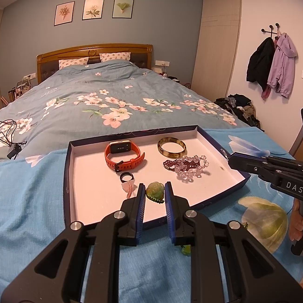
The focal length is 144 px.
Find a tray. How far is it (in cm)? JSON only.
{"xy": [69, 177], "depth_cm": 20.2}
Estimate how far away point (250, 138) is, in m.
0.404
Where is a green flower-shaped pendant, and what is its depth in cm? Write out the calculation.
Position in the image: (155, 191)
Edges: (154, 202), (155, 181)
Apparent span = sqrt((155 - 154)^2 + (202 - 181)^2) = 21 px
Actual span: about 1.9 cm
Depth = focal length * actual span / apparent span = 144 * 1.9 / 21 = 13.0 cm
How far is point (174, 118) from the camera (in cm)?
61.6
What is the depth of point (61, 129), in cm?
41.1
